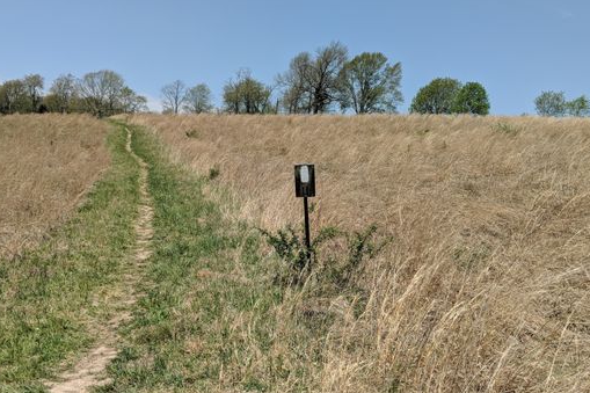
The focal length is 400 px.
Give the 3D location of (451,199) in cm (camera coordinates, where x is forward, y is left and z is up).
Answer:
(597, -228, -5)

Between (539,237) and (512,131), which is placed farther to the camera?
(512,131)

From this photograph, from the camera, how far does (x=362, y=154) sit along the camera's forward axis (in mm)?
10671

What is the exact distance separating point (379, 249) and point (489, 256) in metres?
1.07

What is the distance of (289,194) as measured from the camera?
23.2ft

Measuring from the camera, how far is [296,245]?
488cm

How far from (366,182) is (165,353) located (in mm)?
5501

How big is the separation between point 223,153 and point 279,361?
1180 cm

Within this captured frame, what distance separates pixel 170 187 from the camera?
1048 centimetres

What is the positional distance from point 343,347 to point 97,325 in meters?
2.43

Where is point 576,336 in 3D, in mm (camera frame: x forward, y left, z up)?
(2741, -1854, -924)

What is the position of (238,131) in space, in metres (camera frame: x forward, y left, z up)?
(21.92, 3.13, 3.57)

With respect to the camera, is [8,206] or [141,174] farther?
[141,174]

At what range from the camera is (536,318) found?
122 inches

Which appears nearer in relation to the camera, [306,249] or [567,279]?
[567,279]

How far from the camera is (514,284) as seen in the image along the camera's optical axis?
325cm

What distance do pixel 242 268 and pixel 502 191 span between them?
4.21 m

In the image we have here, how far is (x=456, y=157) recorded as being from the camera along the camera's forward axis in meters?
9.53

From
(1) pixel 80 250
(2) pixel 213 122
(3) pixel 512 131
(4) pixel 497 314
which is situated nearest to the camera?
(4) pixel 497 314

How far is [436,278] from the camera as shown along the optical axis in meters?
3.68

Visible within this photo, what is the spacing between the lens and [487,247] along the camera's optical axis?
453 centimetres

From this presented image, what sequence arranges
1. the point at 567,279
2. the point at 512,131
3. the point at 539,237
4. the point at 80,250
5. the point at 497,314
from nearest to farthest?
the point at 497,314, the point at 567,279, the point at 539,237, the point at 80,250, the point at 512,131

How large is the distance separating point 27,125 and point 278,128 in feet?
51.4
